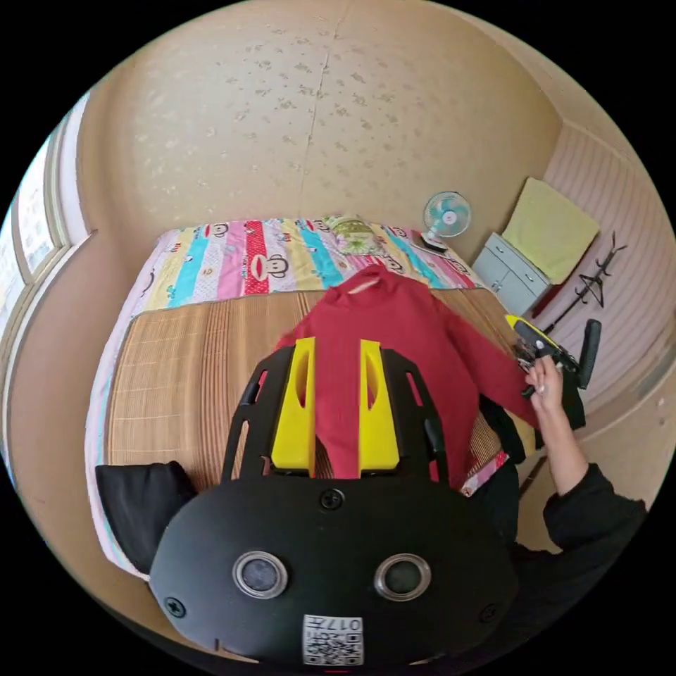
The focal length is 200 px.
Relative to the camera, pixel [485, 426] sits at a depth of 0.637 meters.
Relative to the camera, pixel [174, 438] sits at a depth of 0.437 meters.
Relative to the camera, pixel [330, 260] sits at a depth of 1.111 meters.
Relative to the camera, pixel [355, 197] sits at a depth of 1.353 meters.
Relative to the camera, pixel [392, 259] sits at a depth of 1.279 meters.
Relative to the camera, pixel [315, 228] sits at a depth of 1.312 meters.
